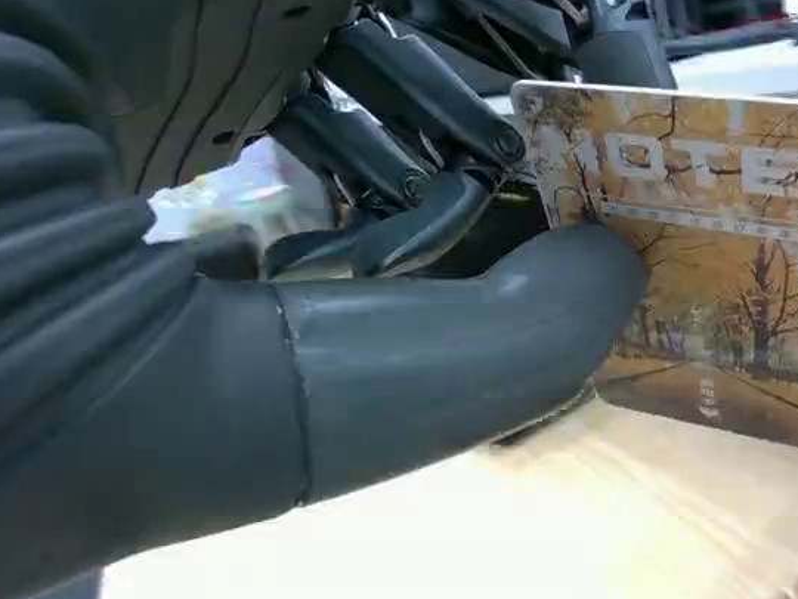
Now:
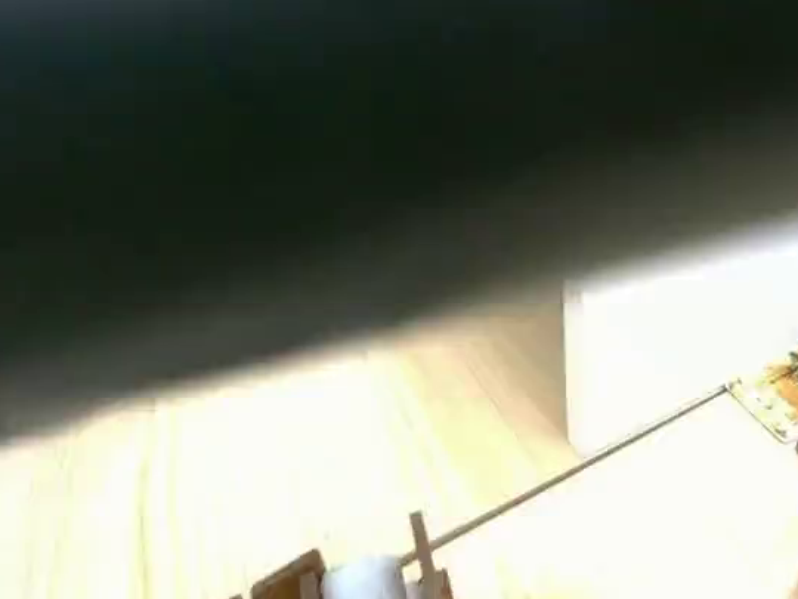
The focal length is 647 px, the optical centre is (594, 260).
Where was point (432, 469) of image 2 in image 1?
[769, 569]
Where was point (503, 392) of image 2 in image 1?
[788, 488]
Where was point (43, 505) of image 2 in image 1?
out of view
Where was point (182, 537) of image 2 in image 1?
out of view
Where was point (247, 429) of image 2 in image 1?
[565, 583]
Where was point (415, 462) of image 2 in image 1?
[748, 567]
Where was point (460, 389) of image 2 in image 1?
[746, 496]
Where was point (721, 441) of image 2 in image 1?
out of view
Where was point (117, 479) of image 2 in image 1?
out of view
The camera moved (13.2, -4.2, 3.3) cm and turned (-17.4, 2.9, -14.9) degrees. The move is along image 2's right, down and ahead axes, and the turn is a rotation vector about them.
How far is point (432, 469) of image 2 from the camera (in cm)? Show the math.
Same point in image 1: (769, 569)
Lens distortion: small
Corrected for the turn = (769, 569) rotated by (17.4, -2.9, 14.9) degrees = (667, 379)
Parallax in x = 667 - 432 = 235 px
Pixels from centre = 667 - 594 = 73 px
Depth = (focal length × move right - pixels from centre × move ahead) / parallax = (647 × 13.2 - 73 × 3.3) / 235 = (8540.4 - 240.9) / 235 = 8299.5 / 235 = 35.3 cm
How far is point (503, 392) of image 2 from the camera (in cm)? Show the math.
Same point in image 1: (788, 488)
Lens distortion: small
Corrected for the turn = (788, 488) rotated by (17.4, -2.9, 14.9) degrees = (706, 318)
Parallax in x = 706 - 503 = 203 px
Pixels from centre = 706 - 594 = 112 px
Depth = (focal length × move right - pixels from centre × move ahead) / parallax = (647 × 13.2 - 112 × 3.3) / 203 = (8540.4 - 369.6) / 203 = 8170.8 / 203 = 40.3 cm
